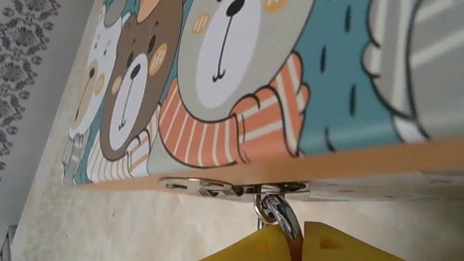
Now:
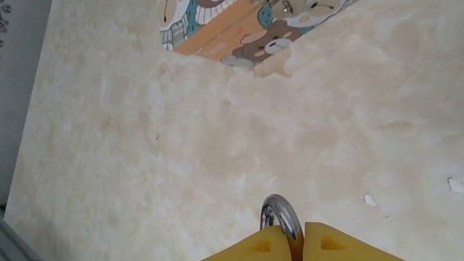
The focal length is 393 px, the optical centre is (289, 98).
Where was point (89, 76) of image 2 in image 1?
hidden
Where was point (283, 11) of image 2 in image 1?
hidden
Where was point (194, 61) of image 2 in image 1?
hidden
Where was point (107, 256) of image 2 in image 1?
out of view
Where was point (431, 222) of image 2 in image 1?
out of view
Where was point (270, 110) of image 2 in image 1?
[213, 231]
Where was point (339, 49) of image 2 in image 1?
hidden
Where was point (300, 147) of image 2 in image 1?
out of view
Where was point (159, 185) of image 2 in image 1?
out of view
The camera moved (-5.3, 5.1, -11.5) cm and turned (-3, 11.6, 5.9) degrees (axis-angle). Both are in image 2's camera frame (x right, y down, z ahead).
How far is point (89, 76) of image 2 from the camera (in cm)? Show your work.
Match in image 1: hidden, so can't triangulate
Depth ≈ 50.3 cm
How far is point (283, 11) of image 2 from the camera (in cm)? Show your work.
Match in image 1: hidden, so can't triangulate
Depth ≈ 24.6 cm
